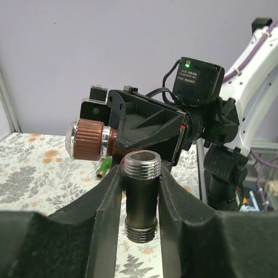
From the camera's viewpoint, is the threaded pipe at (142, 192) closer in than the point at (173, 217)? no
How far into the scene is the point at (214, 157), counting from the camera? about 48.4 centimetres
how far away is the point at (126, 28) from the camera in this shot about 68.7 centimetres
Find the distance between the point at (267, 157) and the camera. about 75.0 centimetres
